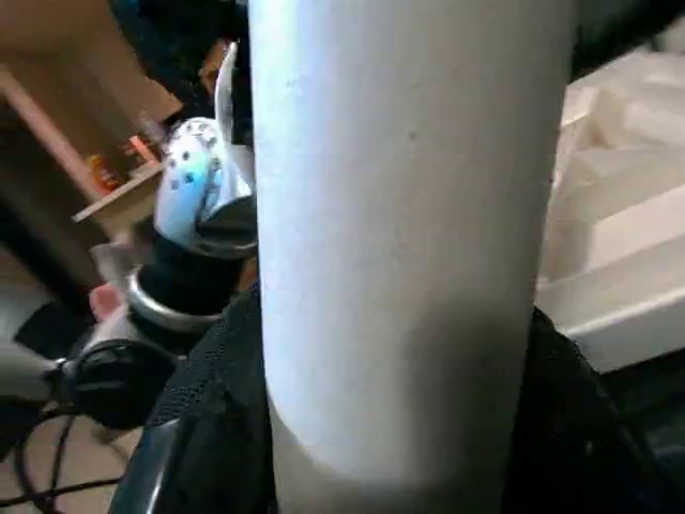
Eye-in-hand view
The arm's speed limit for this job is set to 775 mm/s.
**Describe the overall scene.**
A large, pale object fills the middle of the view, held close to the camera between dark gripper parts. Robotic equipment with a speckled white piece and black sections is on the left, and pale, box-like shapes are on the right. The background is blurry, with a wooden shelf holding a few small orange items.

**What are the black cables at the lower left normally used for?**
Cables like these normally carry power or signals to equipment.

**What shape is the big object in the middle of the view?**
It looks like a cylinder, with straight sides and a smooth rounded surface.

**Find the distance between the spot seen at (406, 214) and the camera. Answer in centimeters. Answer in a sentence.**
The spot seen at (406, 214) is at a depth of 5.4 cm.

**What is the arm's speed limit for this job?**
775 mm/s

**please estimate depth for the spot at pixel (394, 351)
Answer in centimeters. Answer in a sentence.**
The picture puts the spot at pixel (394, 351) at a depth of 6.0 cm.

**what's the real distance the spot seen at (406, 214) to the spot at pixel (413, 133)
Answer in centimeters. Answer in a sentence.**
Between the spot seen at (406, 214) and the spot at pixel (413, 133), the distance is 1.0 cm.

